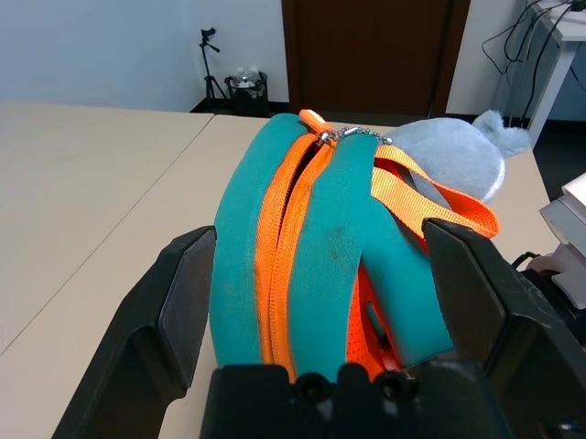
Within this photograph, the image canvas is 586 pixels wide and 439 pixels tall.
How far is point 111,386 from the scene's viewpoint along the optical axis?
66 mm

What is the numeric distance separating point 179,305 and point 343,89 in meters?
2.33

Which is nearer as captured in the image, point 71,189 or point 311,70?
point 71,189

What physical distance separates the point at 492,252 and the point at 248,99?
2.40 m

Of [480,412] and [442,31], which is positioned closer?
[480,412]

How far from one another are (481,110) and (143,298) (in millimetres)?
2370

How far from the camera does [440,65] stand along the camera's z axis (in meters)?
1.96

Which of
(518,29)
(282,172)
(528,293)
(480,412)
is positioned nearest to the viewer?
(480,412)

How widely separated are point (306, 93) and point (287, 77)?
157 millimetres

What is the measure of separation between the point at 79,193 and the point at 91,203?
3.9cm

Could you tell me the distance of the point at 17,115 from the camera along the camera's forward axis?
30.89 inches

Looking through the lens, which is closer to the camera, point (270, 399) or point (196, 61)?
point (270, 399)

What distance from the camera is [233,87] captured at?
2310 millimetres

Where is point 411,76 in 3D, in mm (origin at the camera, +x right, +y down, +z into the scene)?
(673, -836, 2078)

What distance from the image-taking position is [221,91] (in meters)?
2.44

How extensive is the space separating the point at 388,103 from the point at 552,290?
2197 mm

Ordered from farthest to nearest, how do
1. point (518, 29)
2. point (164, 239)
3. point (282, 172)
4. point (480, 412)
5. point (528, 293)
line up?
1. point (518, 29)
2. point (164, 239)
3. point (282, 172)
4. point (528, 293)
5. point (480, 412)

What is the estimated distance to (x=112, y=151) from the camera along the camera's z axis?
657mm

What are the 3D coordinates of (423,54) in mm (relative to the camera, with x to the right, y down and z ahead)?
(707, -918, 1980)

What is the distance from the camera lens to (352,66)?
6.967 ft

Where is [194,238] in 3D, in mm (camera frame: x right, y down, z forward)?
(-29, 5, 105)

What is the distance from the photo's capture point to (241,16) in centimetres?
207.0

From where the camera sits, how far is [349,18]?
194.9 cm
